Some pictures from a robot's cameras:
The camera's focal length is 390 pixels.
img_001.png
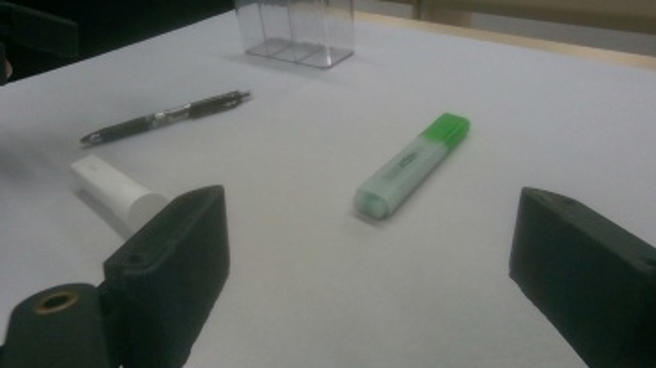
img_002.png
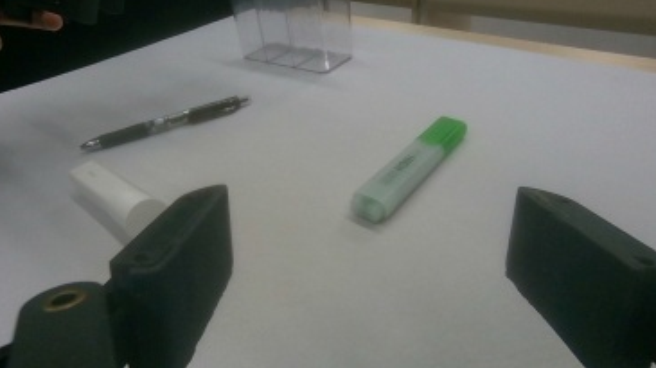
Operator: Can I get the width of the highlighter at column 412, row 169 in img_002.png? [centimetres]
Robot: Somewhere near 2.4 centimetres.
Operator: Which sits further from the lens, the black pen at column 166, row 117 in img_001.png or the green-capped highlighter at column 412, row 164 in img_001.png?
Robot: The black pen is further away.
